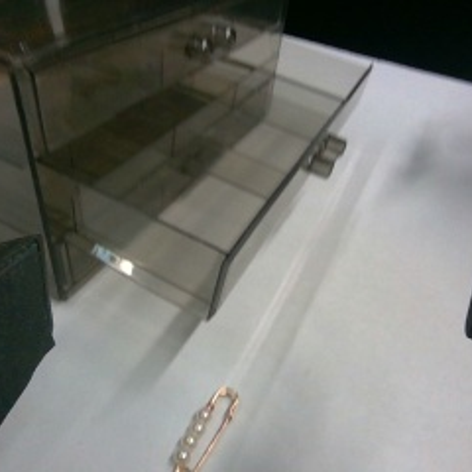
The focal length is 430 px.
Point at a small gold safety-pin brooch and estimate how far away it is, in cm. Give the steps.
Pixel: (225, 394)
Edges: (192, 423), (218, 440)
Apparent span = √((218 - 192)² + (440 - 423)²) = 31 px
True span ≈ 1.1 cm
Distance from the camera = focal length × true span / apparent span = 430 × 1.1 / 31 = 15.3 cm
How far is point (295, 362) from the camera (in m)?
0.178
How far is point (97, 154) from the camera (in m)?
0.169
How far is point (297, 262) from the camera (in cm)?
22.4
